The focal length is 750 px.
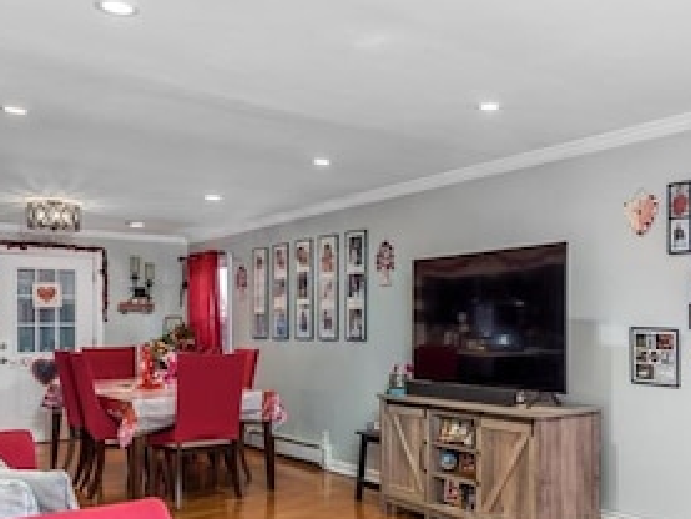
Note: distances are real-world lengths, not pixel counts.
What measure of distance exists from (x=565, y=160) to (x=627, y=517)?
2.00 m

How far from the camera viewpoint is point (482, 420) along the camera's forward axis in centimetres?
395

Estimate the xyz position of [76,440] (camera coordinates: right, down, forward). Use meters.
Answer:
(-2.11, 1.49, 6.61)

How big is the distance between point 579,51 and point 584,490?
2221 millimetres

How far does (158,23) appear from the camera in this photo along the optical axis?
2788mm

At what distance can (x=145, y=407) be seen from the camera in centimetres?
526

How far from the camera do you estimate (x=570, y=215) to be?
13.5ft

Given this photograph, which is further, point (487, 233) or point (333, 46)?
point (487, 233)

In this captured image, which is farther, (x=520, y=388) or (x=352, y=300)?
(x=352, y=300)

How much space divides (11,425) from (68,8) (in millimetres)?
6601

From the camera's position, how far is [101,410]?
5.62 m

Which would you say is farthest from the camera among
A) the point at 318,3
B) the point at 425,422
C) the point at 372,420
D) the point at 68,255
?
the point at 68,255

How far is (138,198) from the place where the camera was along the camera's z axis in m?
6.57

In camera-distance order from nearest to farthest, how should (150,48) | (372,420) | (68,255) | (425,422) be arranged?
(150,48) → (425,422) → (372,420) → (68,255)

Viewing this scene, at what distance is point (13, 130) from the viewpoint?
4.38m

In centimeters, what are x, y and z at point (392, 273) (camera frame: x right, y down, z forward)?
(38, 11, 562)

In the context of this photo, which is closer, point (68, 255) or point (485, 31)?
point (485, 31)

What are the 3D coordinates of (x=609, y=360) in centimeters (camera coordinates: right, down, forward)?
(141, 54, 382)

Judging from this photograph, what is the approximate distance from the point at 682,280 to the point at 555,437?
1007 millimetres

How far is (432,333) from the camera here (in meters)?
4.85

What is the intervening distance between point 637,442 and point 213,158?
302 centimetres

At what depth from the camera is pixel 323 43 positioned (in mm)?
2874

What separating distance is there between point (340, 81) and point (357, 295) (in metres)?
2.94
